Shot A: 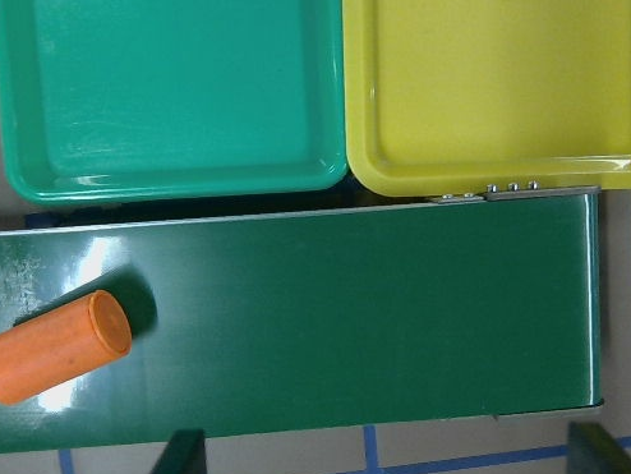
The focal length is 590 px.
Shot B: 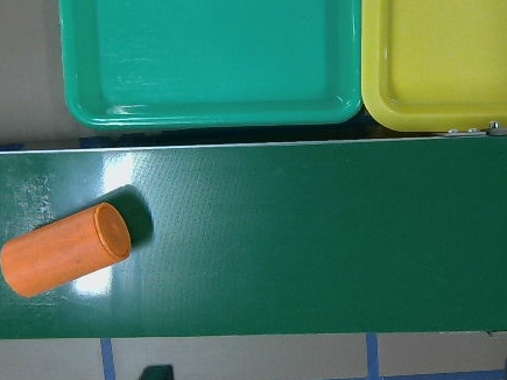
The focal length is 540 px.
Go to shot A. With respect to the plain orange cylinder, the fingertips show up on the right side of the frame.
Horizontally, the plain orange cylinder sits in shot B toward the left.
